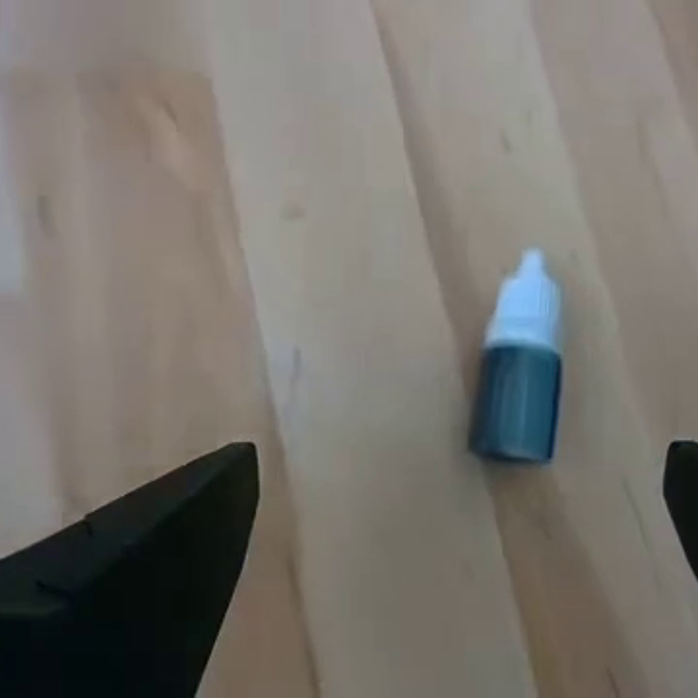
Along where the gripper points, the separation between its tips and the small bottle is 1.1 inches.
To line up with the small bottle, the gripper must shift right.
